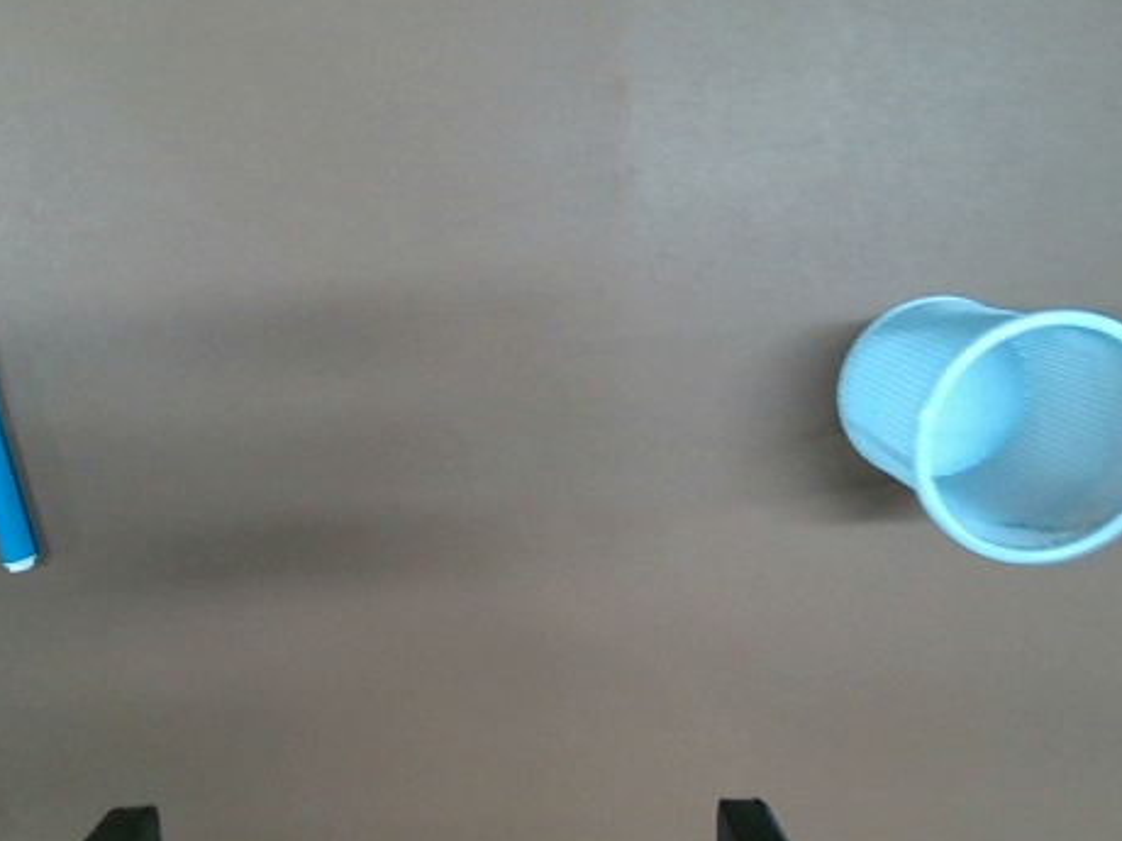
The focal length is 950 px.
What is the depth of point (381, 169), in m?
0.401
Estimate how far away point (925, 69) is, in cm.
38.0
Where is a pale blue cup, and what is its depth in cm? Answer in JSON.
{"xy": [1030, 427], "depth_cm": 39.8}
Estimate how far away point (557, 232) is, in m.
0.404
